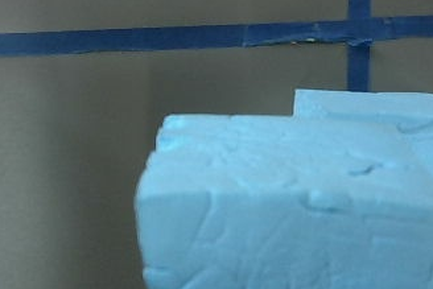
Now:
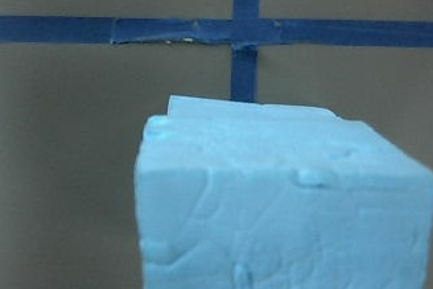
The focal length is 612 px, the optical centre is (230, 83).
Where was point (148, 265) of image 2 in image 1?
moved
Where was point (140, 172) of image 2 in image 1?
moved
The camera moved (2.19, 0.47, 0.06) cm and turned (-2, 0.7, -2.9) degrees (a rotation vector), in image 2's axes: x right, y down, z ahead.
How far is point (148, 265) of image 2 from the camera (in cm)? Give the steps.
Match in image 1: it moved, so can't triangulate
Depth ≈ 15.7 cm
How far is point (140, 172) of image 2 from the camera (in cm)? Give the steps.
Match in image 1: it moved, so can't triangulate
Depth ≈ 15.6 cm
